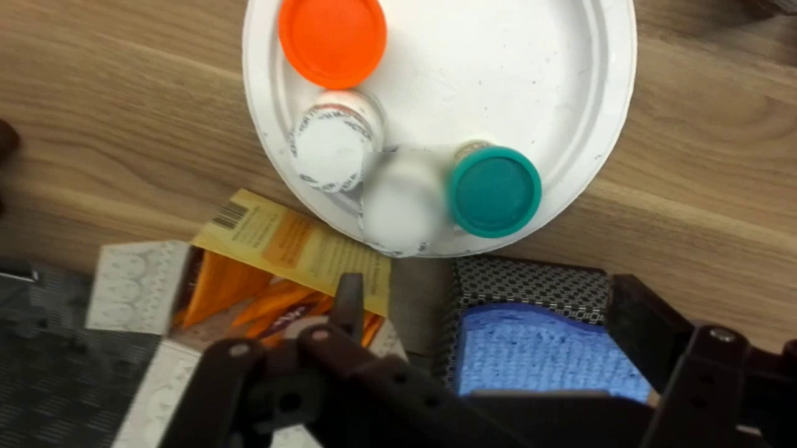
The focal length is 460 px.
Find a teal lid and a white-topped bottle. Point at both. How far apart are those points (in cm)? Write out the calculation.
Teal lid: at (494, 184), depth ≈ 24.6 cm
White-topped bottle: at (339, 129), depth ≈ 20.4 cm
Gap across the image ≈ 8.1 cm
Depth gap = 24.6 − 20.4 = 4.2 cm
Total distance = √(gap across the image² + depth gap²) = √(8.1² + 4.2²) = 9.1 cm
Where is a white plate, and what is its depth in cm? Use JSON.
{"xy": [507, 72], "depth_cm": 27.2}
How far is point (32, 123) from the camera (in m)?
0.290
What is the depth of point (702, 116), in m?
0.282
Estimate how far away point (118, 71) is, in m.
0.276
